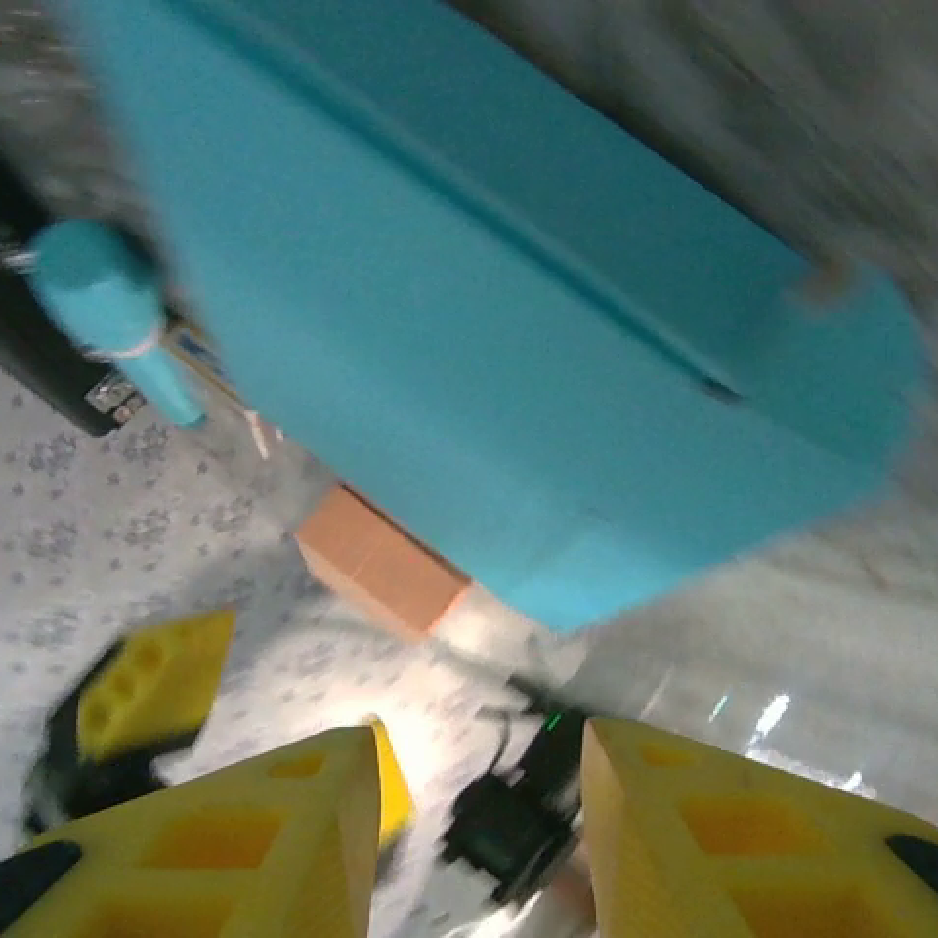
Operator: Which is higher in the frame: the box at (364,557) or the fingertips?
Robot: The box at (364,557)
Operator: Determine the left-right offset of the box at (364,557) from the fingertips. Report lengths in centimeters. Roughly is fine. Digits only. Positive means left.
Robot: 7
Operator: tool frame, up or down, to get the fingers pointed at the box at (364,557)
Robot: down
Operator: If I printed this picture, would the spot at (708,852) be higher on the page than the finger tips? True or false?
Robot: False
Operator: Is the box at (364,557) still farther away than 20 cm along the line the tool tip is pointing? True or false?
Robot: True
